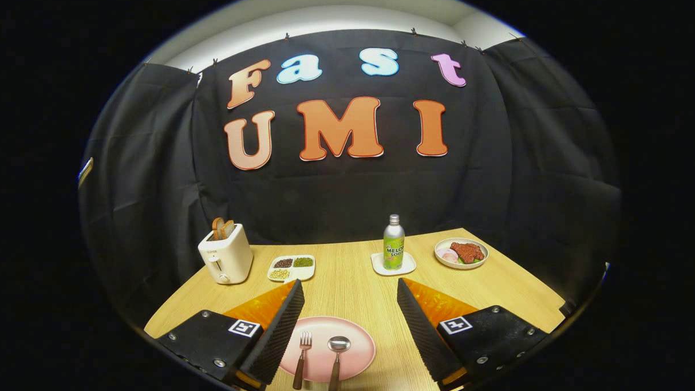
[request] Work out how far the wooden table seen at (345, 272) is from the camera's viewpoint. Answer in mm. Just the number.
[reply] 567
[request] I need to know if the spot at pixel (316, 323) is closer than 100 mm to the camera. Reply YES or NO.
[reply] NO
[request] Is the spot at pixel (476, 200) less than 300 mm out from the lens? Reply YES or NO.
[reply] NO
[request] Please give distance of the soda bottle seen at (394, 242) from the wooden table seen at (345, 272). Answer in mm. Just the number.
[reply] 203
